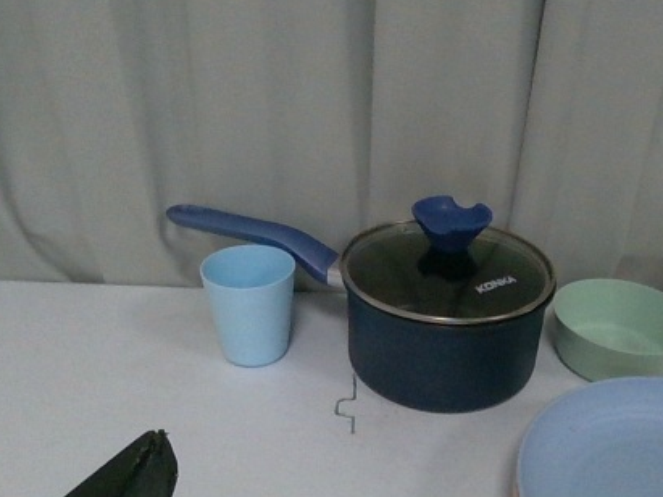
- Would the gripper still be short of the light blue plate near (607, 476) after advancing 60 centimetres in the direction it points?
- No.
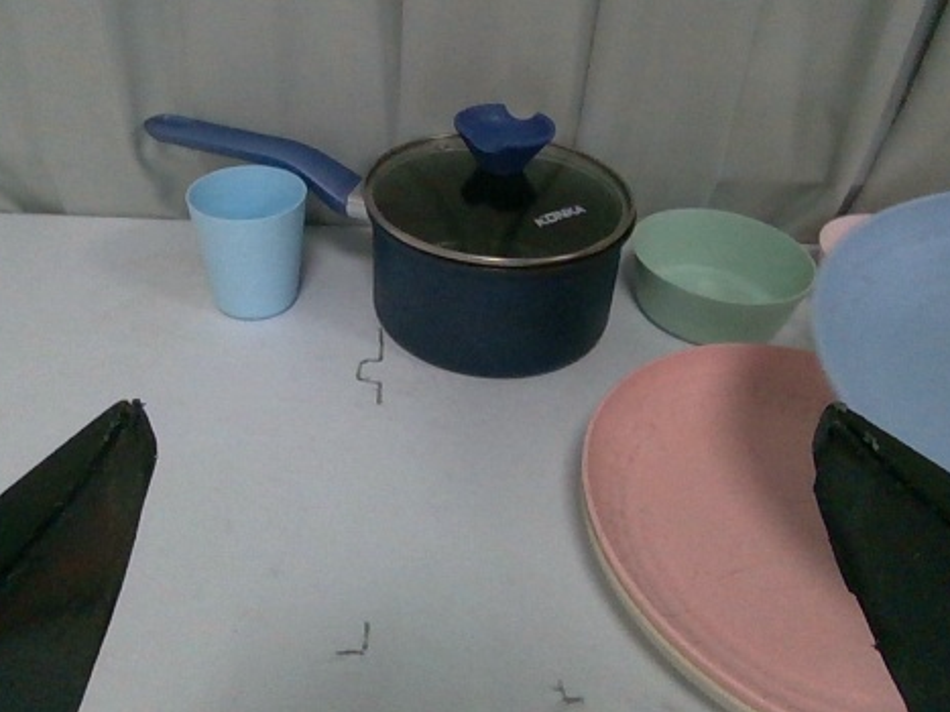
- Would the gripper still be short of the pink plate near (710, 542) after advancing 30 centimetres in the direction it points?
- No.
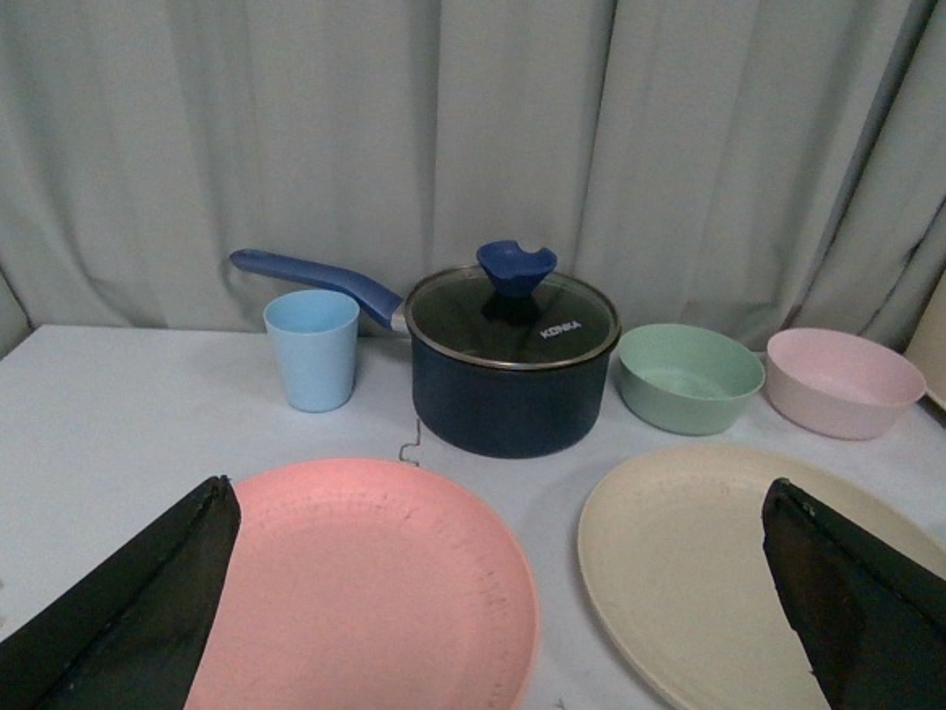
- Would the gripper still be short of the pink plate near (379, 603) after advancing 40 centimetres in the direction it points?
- No.
